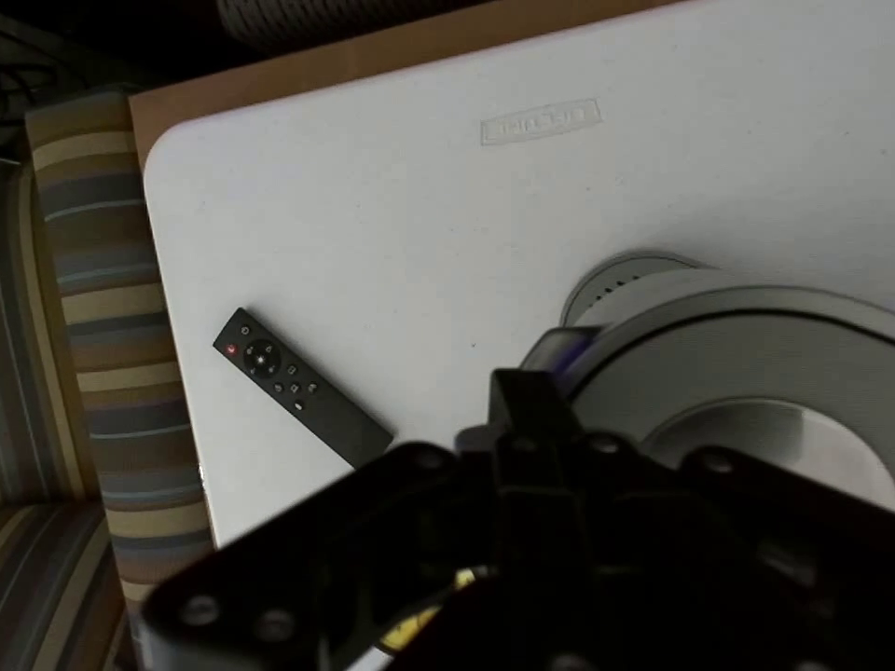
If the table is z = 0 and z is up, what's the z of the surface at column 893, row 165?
Its height is 0.0 centimeters.
